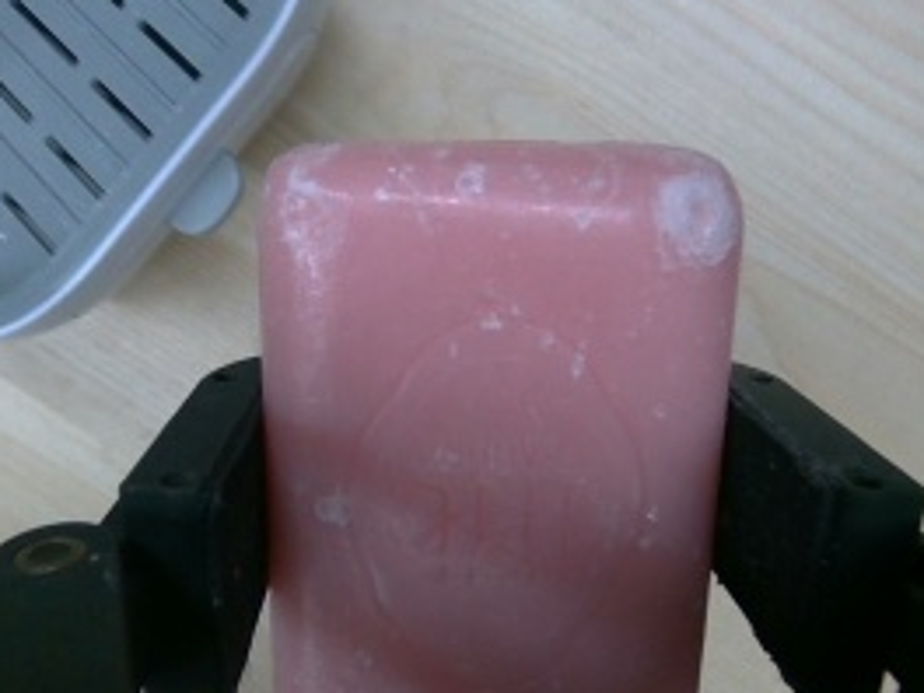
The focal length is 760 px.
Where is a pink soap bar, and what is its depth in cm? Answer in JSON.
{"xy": [498, 274], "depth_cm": 7.6}
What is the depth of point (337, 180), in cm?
7.6
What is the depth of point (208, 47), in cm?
16.4
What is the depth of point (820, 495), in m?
0.070
